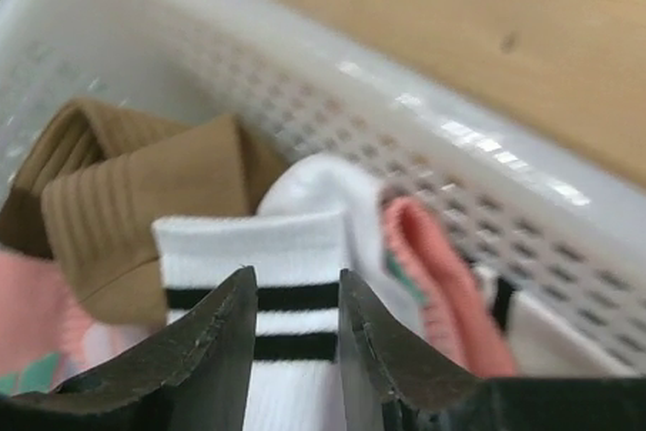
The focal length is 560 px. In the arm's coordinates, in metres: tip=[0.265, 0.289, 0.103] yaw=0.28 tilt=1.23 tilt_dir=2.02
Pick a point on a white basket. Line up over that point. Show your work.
White basket: pixel (106, 17)
Spot straight below the gripper: (398, 321)
Gap right in the picture: about -0.087 m
Gap up in the picture: about 0.113 m
Picture right, in the arm's axes = (cos(yaw), sin(yaw)) = (cos(0.28), sin(0.28)) = (0.961, 0.276)
Picture up, in the arm's axes = (-sin(yaw), cos(yaw)) = (-0.276, 0.961)
Move = gap right * picture right + gap up * picture up = -0.087 * (0.961, 0.276) + 0.113 * (-0.276, 0.961) = (-0.115, 0.085) m
Goal = tip + move = (0.265, 0.289) + (-0.115, 0.085) = (0.150, 0.374) m
Distance to move = sqrt((-0.115)^2 + 0.085^2) = 0.143 m
Lined up to begin with (within 0.02 m)? 0.143 >= 0.02, so no
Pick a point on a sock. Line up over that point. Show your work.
Sock: pixel (295, 251)
Spot straight below the gripper: (398, 321)
Gap right in the picture: about -0.017 m
Gap up in the picture: about 0.017 m
Picture right, in the arm's axes = (cos(yaw), sin(yaw)) = (cos(0.28), sin(0.28)) = (0.961, 0.276)
Picture up, in the arm's axes = (-sin(yaw), cos(yaw)) = (-0.276, 0.961)
Move = gap right * picture right + gap up * picture up = -0.017 * (0.961, 0.276) + 0.017 * (-0.276, 0.961) = (-0.021, 0.012) m
Goal = tip + move = (0.265, 0.289) + (-0.021, 0.012) = (0.244, 0.301) m
Distance to move = sqrt((-0.021)^2 + 0.012^2) = 0.024 m
Lined up to begin with (within 0.02 m)? 0.024 >= 0.02, so no
